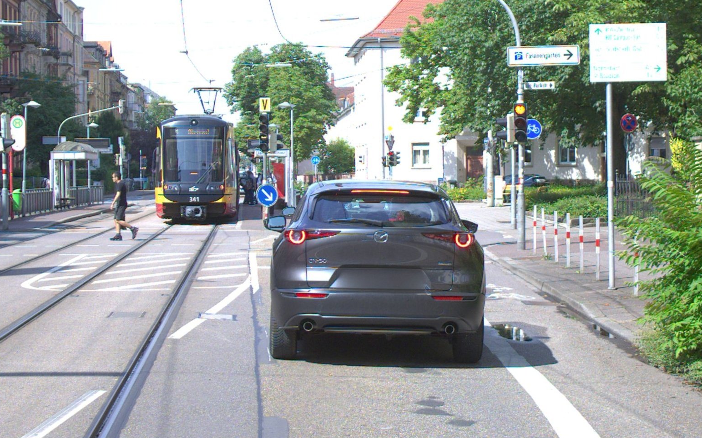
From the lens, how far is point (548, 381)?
12.1 m

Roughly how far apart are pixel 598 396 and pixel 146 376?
3.39 meters

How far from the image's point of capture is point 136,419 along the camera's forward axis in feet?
32.2

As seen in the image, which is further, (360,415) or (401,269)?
(401,269)

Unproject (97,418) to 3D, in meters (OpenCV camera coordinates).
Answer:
(-1.60, 1.25, 9.85)

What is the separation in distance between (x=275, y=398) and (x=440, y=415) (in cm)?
131

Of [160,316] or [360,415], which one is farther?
[160,316]

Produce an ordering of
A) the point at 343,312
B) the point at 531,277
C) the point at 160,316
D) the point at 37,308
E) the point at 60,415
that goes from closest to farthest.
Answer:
the point at 60,415
the point at 343,312
the point at 160,316
the point at 37,308
the point at 531,277

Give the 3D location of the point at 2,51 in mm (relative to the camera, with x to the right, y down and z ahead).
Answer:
(-17082, -8196, 76255)

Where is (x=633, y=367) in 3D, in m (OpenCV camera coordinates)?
(2.46, 1.29, 13.62)

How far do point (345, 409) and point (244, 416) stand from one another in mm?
834

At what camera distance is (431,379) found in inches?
478

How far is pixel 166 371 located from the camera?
12.1 metres

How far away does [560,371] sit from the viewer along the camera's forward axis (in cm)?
1305

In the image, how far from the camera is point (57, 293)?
791 inches

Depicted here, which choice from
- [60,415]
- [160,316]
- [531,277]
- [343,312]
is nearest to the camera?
[60,415]

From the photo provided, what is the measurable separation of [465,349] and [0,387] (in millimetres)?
3927

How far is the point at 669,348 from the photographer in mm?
13726

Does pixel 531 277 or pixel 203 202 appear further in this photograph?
pixel 203 202

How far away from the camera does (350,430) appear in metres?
9.58

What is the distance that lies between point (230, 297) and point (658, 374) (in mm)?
7664

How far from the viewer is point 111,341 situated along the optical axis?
46.5 ft

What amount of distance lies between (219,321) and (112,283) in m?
6.05
